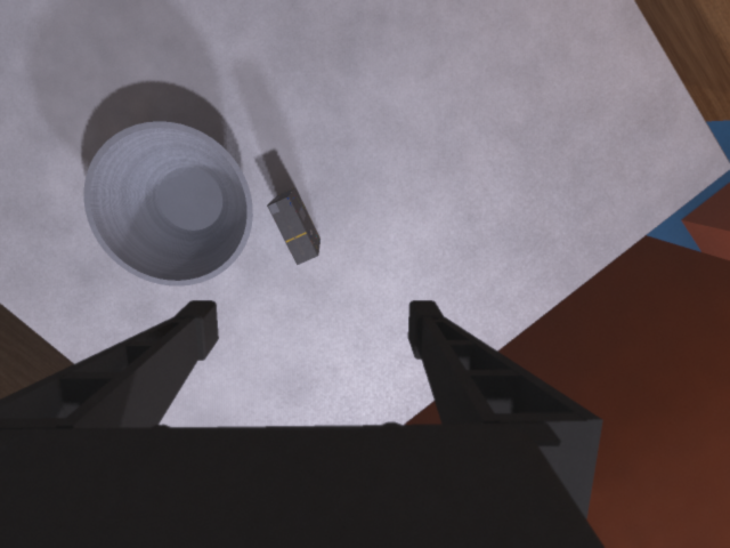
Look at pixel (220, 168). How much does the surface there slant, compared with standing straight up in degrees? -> roughly 31°
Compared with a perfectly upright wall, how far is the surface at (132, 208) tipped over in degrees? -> roughly 33°
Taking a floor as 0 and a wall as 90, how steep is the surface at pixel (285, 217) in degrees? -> roughly 0°
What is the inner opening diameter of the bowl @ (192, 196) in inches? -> roughly 4.9 in
